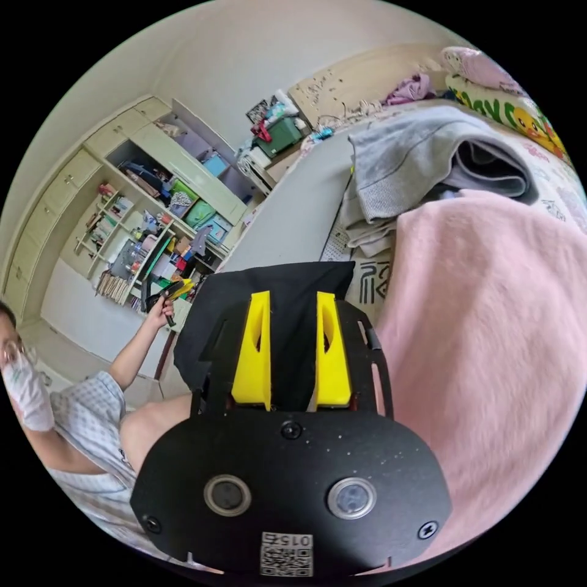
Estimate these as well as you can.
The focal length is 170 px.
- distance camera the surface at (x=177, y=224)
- 6.7 ft.
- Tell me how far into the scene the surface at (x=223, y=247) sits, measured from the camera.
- 8.2 ft.
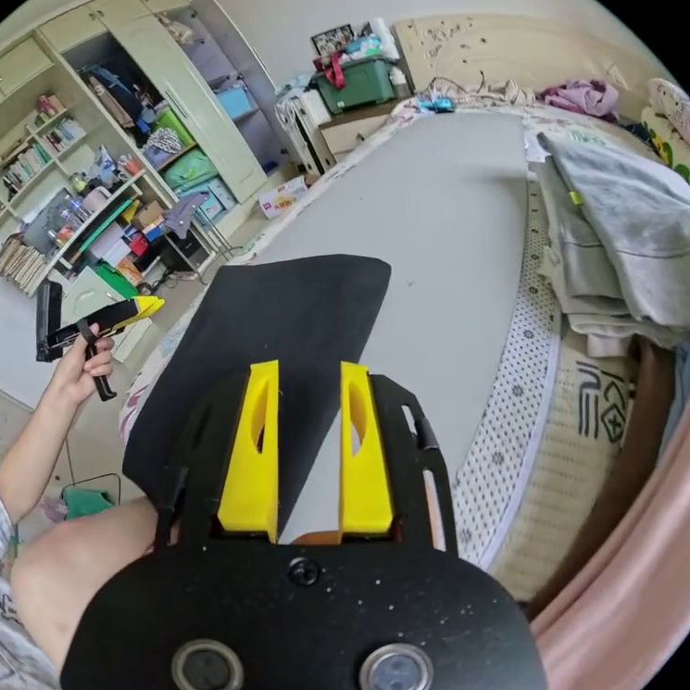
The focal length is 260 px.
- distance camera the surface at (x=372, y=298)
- 1.1 ft.
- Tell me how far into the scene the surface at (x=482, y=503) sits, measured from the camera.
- 0.6 ft.
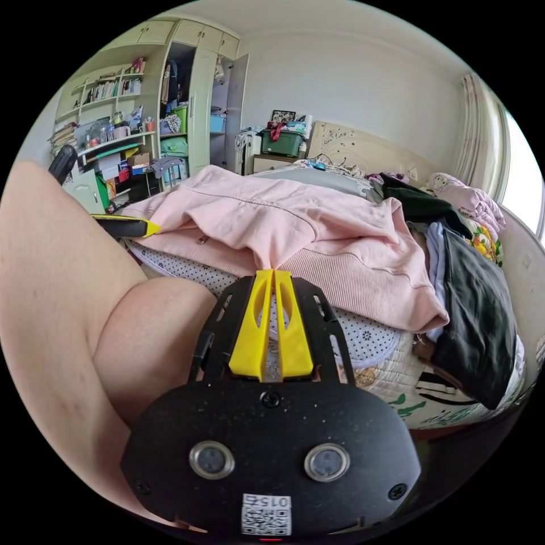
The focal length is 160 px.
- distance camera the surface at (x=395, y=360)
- 0.5 ft.
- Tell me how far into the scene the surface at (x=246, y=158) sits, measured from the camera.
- 6.6 ft.
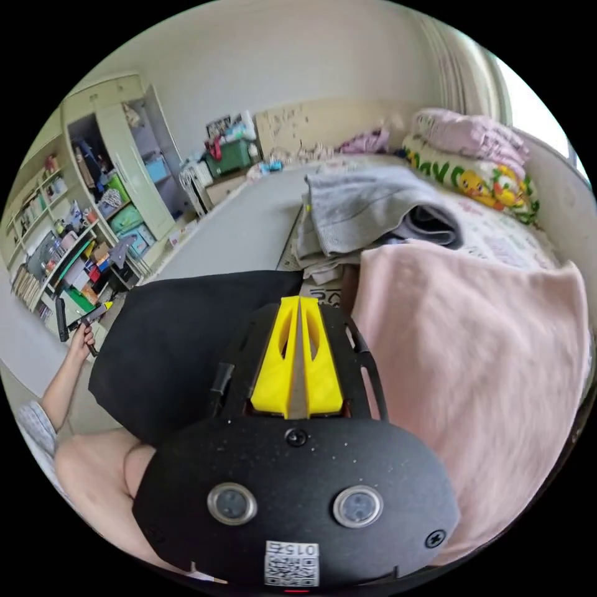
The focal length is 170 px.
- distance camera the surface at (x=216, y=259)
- 1.7 ft.
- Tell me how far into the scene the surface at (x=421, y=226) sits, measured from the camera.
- 0.8 ft.
